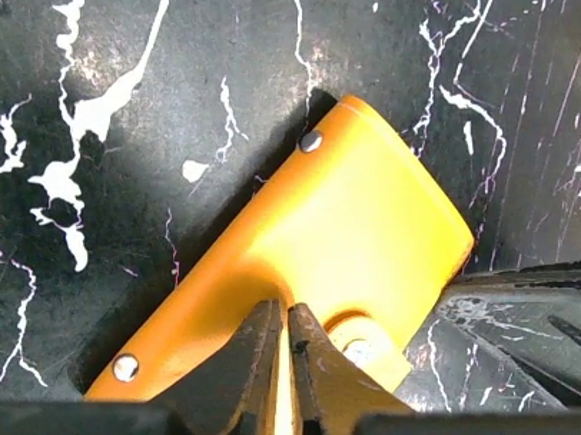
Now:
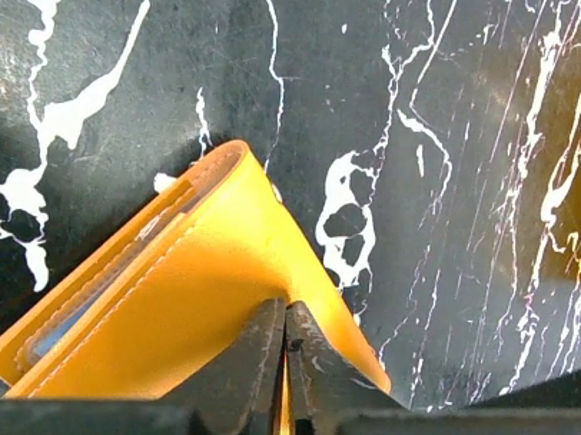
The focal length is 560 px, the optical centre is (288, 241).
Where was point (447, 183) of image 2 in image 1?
[501, 160]
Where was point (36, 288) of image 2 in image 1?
[77, 268]
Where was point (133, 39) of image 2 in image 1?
[155, 35]
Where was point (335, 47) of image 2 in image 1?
[366, 27]
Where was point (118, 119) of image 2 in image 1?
[144, 112]
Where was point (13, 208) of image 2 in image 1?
[52, 196]
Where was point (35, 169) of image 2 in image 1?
[69, 161]
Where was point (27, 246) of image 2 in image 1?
[67, 231]
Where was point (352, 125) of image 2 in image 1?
[388, 104]
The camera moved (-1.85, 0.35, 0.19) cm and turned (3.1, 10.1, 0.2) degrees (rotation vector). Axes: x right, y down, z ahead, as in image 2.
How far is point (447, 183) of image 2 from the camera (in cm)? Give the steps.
In image 1: (501, 160)
Lens distortion: small
Corrected for the turn = (501, 160) rotated by (-3.1, -10.1, -0.2) degrees = (393, 193)
Disparity in x = 393 - 447 = -54 px
Pixels from centre = 393 - 288 = 105 px
Depth = (focal length * move right - pixels from centre * move ahead) / disparity = (560 * (-1.85) - 105 * 0.19) / (-54) = (-1036 - 19.95) / (-54) = -1055.95 / (-54) = 19.6 cm
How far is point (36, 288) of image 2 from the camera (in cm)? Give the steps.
In image 1: (77, 268)
Lens distortion: small
Corrected for the turn = (77, 268) rotated by (-3.1, -10.1, -0.2) degrees = (-46, 303)
Disparity in x = -46 - 36 = -82 px
Pixels from centre = -46 - 288 = -334 px
Depth = (focal length * move right - pixels from centre * move ahead) / disparity = (560 * (-1.85) - (-334) * 0.19) / (-82) = (-1036 - (-63.46)) / (-82) = -972.54 / (-82) = 11.9 cm
